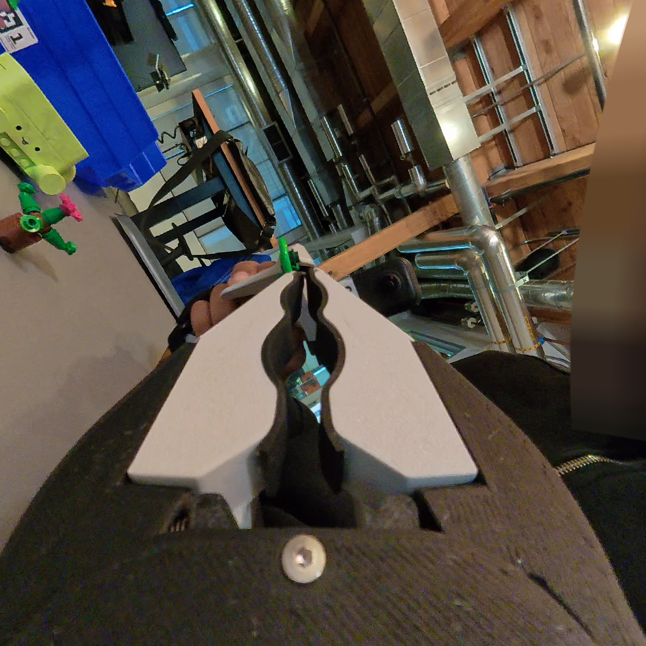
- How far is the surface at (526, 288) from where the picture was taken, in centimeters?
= 279.7
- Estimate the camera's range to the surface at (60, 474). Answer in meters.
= 0.064
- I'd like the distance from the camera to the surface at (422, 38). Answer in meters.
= 2.440
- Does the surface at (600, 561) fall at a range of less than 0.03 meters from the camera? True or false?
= false
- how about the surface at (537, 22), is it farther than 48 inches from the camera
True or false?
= true
